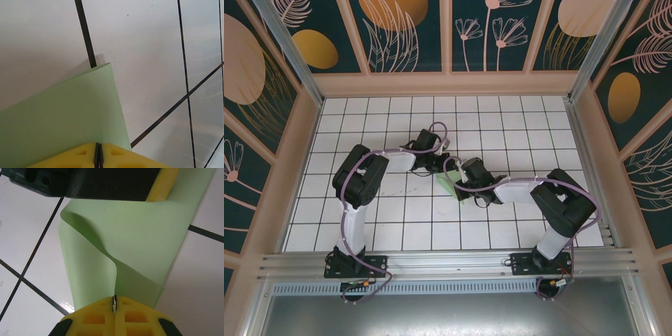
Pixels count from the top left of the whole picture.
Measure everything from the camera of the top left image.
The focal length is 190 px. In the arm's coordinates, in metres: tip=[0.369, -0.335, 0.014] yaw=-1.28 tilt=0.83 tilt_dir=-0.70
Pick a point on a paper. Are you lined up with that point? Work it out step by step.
Paper: at (50, 115)
Going straight down, the gripper lands at: (93, 148)
Gap right in the image ~ -0.026 m
Gap up in the image ~ 0.022 m
Image right, in the arm's axes = (cos(yaw), sin(yaw)) = (cos(-1.28), sin(-1.28)) = (0.287, -0.958)
Image up, in the arm's axes = (-sin(yaw), cos(yaw)) = (0.958, 0.287)
Move = gap right * image right + gap up * image up = -0.026 * (0.287, -0.958) + 0.022 * (0.958, 0.287) = (0.014, 0.031) m
New position = tip + move = (0.369, -0.335) + (0.014, 0.031) = (0.383, -0.304) m
Length of the move = sqrt(0.014**2 + 0.031**2) = 0.034 m
Lined up (within 0.02 m)? 0.034 >= 0.02, so no
